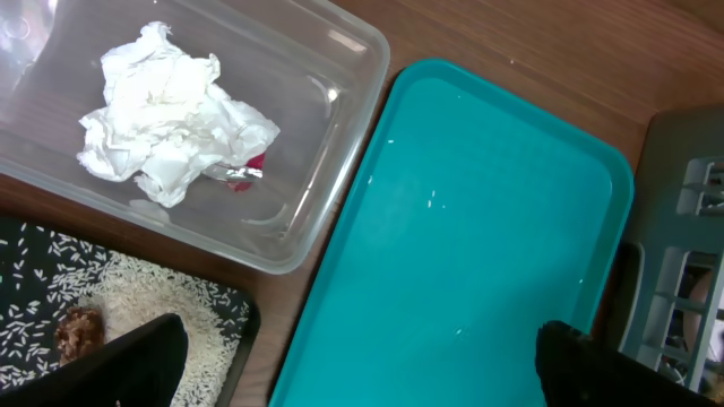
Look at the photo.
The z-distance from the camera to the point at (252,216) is 13.2in.
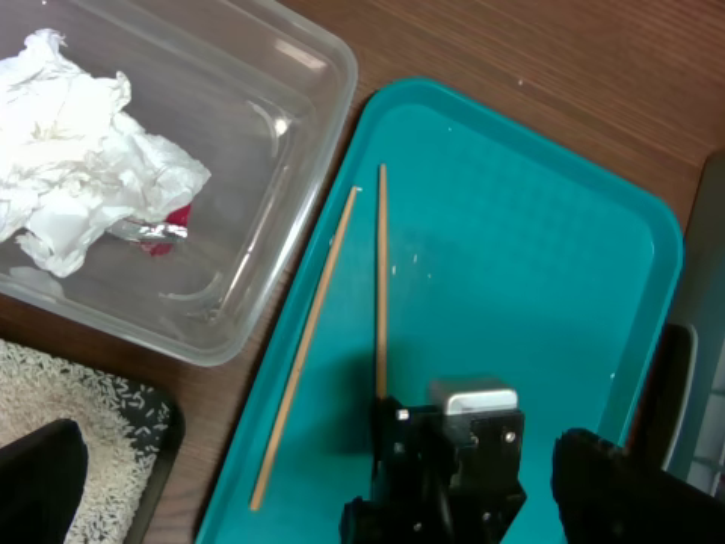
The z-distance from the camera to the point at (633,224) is 17.4in.
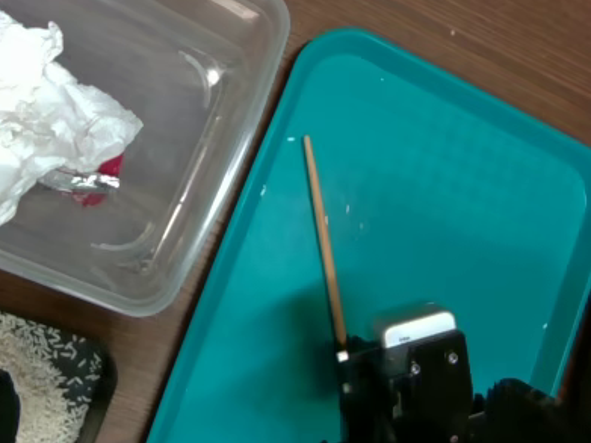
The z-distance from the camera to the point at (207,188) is 10.6in.
